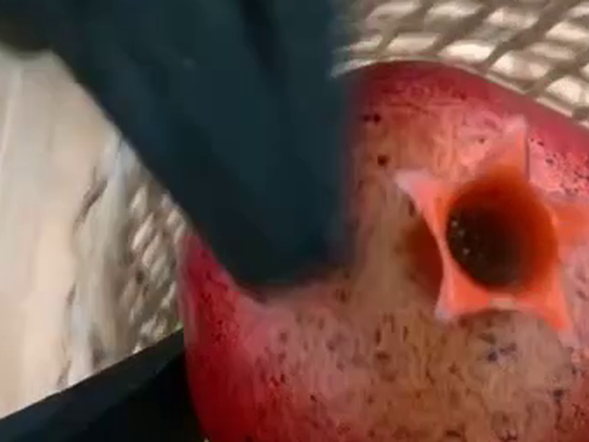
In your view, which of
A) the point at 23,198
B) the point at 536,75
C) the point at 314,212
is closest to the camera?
the point at 314,212

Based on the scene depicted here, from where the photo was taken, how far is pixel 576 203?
0.072 metres

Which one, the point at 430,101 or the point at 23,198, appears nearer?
the point at 430,101

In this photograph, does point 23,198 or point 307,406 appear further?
point 23,198

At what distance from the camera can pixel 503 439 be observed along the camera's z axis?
6.8cm

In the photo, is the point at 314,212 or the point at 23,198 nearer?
the point at 314,212

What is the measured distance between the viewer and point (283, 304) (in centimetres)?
7.5

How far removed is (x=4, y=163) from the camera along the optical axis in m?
0.483

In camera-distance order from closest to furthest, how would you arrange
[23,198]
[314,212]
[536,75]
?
[314,212], [536,75], [23,198]

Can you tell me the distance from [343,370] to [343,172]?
0.086ft

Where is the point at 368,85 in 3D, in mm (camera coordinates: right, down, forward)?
(11, -20, 82)

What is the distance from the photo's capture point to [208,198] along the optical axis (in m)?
0.068

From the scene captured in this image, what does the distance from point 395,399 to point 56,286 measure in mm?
410

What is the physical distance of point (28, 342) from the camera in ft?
1.397

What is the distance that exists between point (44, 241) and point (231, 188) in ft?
1.390

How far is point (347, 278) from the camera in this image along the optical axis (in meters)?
0.073

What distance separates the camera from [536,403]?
0.067 meters

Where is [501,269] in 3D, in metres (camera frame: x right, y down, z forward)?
(0.028, 0.006, 0.072)

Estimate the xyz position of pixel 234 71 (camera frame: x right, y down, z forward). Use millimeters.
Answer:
(-6, -16, 63)

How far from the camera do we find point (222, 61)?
2.47 inches

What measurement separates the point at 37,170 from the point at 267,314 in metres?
0.447

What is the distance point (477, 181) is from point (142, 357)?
58mm

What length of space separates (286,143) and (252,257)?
1.6 centimetres
